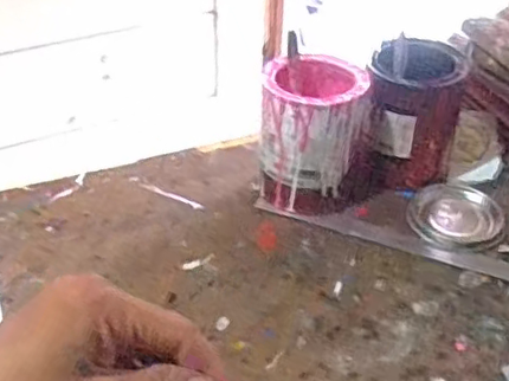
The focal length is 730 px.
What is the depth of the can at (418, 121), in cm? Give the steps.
Opposite edges: (424, 38), (401, 189)
Actual size: about 16.7 cm
Size in the image = sqrt((424 - 401)^2 + (189 - 38)^2) = 153 px
Depth = focal length * actual size / size in the image = 730 * 16.7 / 153 = 79.7 cm
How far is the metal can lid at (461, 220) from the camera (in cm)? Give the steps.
Opposite edges: (406, 209), (505, 224)
Actual size: about 10.7 cm
Size in the image = sqrt((505 - 406)^2 + (224 - 209)^2) = 100 px
Depth = focal length * actual size / size in the image = 730 * 10.7 / 100 = 78.1 cm
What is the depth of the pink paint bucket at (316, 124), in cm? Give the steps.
Opposite edges: (315, 54), (315, 214)
Actual size: about 17.2 cm
Size in the image = 214 - 54 = 160 px
Depth = focal length * actual size / size in the image = 730 * 17.2 / 160 = 78.5 cm
